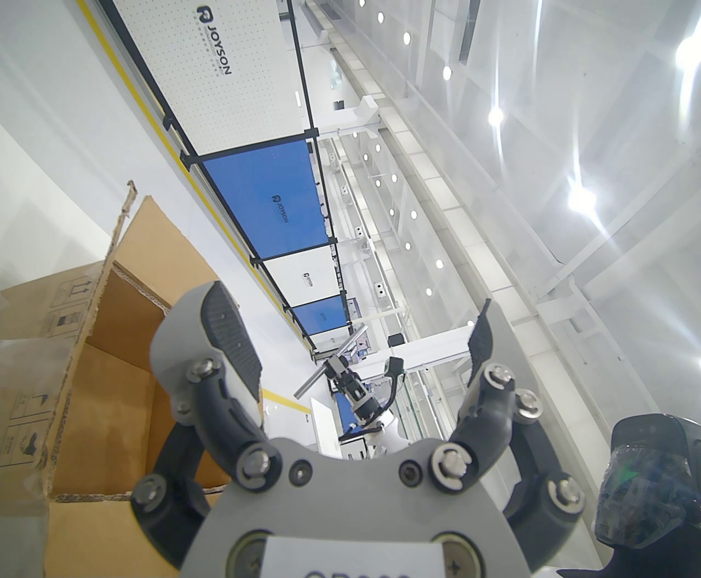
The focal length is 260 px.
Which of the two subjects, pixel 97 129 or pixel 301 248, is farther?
pixel 301 248

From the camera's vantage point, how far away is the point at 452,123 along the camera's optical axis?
580.0cm

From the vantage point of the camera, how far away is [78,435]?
1.075 feet

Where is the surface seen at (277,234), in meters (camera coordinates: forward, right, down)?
(3.135, -0.956, -0.664)

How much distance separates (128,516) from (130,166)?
6.398 ft

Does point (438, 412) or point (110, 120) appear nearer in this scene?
point (110, 120)

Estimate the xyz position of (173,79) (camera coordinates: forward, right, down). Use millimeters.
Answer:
(1716, -1289, -1476)

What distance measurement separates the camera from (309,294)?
434.4 cm

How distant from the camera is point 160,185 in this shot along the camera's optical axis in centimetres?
175.6

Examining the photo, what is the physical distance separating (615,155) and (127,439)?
200.57 inches

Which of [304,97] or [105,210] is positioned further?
[304,97]

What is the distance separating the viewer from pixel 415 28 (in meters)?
5.698

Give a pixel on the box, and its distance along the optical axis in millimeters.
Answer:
(108, 357), 413 millimeters

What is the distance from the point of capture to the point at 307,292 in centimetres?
427.6

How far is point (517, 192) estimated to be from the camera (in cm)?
483.7

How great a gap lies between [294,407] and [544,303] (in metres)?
4.861

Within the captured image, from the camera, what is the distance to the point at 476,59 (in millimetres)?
4639

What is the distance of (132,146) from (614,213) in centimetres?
532.1
